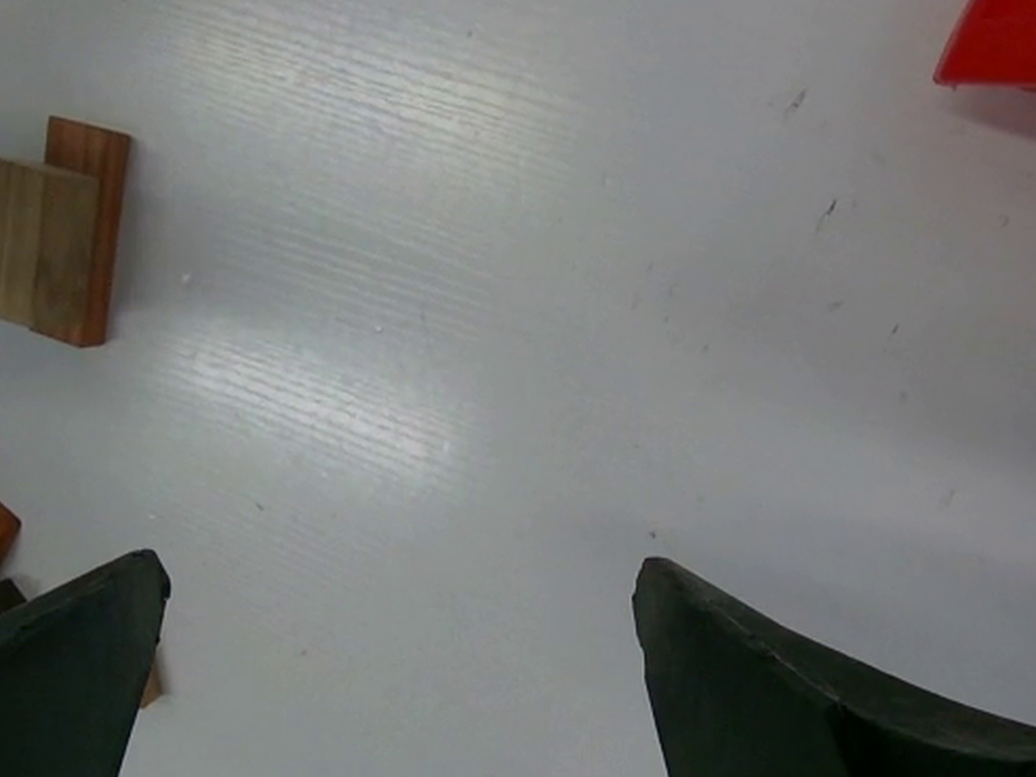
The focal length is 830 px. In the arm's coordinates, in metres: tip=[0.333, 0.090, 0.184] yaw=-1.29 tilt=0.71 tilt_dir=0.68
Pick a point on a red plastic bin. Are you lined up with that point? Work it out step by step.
Red plastic bin: pixel (1020, 20)
Going straight down, the gripper lands at: (561, 419)
Offset right in the picture ≈ 0.120 m
Offset up in the picture ≈ 0.115 m
Picture right, in the arm's axes = (cos(yaw), sin(yaw)) = (cos(-1.29), sin(-1.29)) = (0.277, -0.961)
Picture up, in the arm's axes = (-sin(yaw), cos(yaw)) = (0.961, 0.277)
Move = offset right × picture right + offset up × picture up = 0.120 × (0.277, -0.961) + 0.115 × (0.961, 0.277) = (0.144, -0.083) m
Goal = tip + move = (0.333, 0.090) + (0.144, -0.083) = (0.477, 0.007) m
Length of the move = √(0.144² + (-0.083)²) = 0.166 m
Lined up (within 0.02 m)? 0.166 ≥ 0.02, so no
